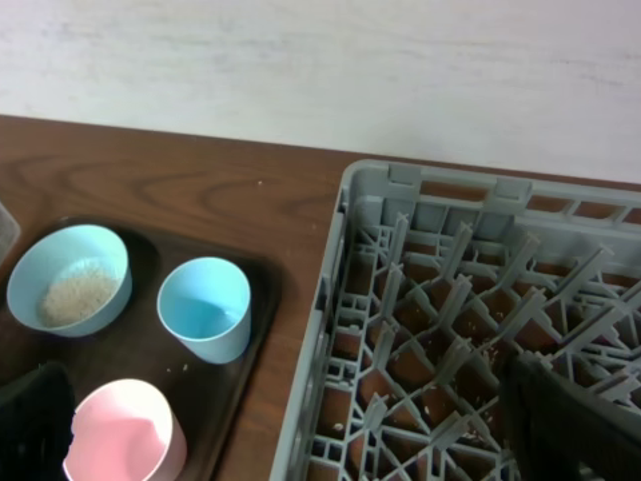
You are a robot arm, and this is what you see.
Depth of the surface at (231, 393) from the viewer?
15.1 in.

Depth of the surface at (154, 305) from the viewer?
17.2 in.

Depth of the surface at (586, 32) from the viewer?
16.0 in.

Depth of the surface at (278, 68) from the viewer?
19.1 in.

